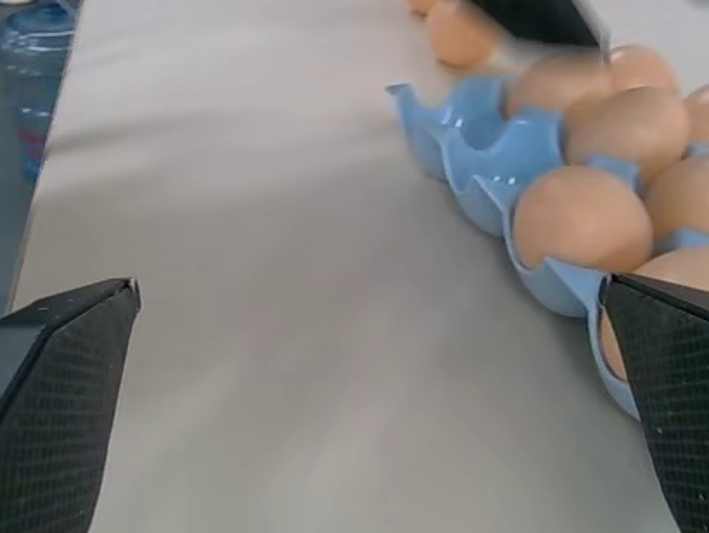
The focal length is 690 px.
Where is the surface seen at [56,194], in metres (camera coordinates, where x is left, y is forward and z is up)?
(0.117, 0.264, 0.028)

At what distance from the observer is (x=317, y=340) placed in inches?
8.56

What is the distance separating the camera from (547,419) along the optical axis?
0.656ft

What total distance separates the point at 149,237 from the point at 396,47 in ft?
0.772

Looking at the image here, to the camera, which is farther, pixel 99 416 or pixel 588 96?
pixel 588 96

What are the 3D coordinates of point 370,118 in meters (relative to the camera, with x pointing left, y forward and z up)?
(-0.008, 0.341, 0.074)

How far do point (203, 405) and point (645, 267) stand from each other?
0.132 m

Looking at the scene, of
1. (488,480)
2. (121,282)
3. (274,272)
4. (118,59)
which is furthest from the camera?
(118,59)

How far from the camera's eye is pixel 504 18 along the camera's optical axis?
0.697 ft

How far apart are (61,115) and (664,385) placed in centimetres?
29.9

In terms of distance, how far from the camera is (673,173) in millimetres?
235

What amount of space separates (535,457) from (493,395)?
0.077 ft

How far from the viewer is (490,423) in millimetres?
197

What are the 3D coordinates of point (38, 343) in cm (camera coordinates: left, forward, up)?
(3.3, 7.1, -0.8)

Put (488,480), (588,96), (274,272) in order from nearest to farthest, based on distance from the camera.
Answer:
(488,480)
(274,272)
(588,96)

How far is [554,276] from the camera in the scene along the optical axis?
206 mm

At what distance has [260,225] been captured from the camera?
263mm

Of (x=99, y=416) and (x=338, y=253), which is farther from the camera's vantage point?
(x=338, y=253)

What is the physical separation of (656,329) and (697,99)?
233mm

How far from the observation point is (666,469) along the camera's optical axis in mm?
87

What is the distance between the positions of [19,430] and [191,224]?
0.199 m

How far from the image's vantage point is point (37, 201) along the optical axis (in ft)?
0.852

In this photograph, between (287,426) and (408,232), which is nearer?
(287,426)
